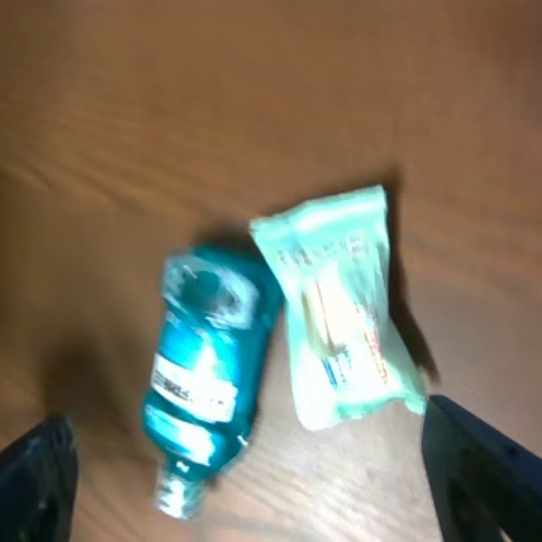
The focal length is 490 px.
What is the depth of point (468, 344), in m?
0.27
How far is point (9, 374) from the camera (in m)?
0.44
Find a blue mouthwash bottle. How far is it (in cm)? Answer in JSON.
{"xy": [222, 291], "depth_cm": 29.8}
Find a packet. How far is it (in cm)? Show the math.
Position in the image: (322, 241)
Edges: (315, 200), (359, 415)
Size in pixels = √((359 - 315)² + (415 - 200)²) = 219 px
Physical size ≈ 12.7 cm
Depth = focal length × physical size / size in pixels = 490 × 12.7 / 219 = 28.4 cm
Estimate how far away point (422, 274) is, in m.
0.28
